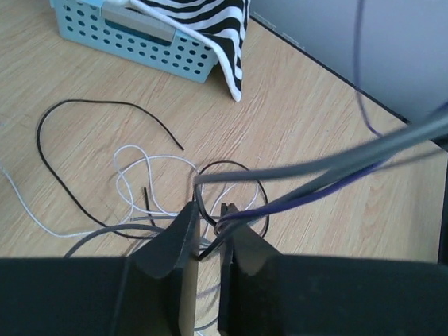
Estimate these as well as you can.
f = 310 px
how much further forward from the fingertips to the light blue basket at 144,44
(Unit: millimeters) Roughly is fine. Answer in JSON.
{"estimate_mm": 277}
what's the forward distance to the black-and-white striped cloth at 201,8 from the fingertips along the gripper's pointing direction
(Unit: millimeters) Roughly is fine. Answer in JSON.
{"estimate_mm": 365}
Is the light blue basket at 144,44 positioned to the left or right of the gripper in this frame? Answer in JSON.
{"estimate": "left"}
